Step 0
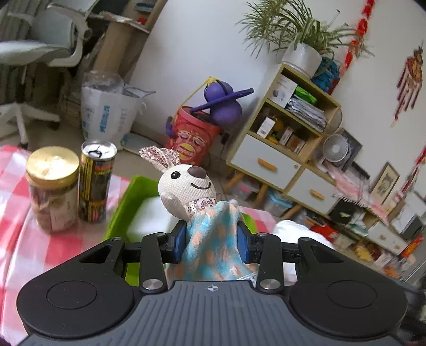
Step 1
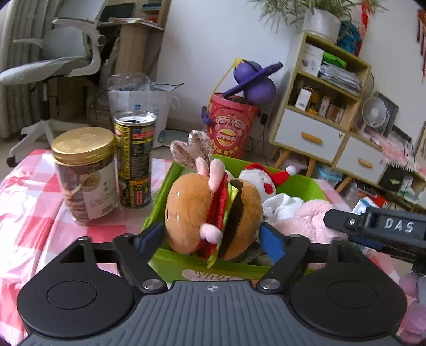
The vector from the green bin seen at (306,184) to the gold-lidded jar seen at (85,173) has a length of 14 in.
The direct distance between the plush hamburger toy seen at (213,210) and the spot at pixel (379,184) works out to 52 in.
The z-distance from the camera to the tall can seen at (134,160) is 9 in.
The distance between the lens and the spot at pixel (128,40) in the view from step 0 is 38 in.
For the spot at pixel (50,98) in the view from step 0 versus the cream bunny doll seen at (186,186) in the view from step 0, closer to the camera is the cream bunny doll seen at (186,186) in the view from step 0.
